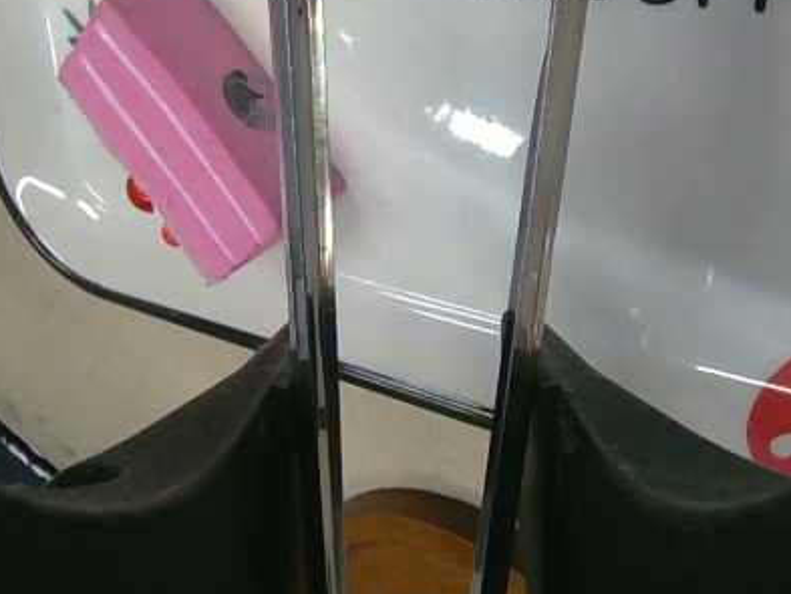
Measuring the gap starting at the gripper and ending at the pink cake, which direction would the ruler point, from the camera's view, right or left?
left
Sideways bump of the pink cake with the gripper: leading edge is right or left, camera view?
left
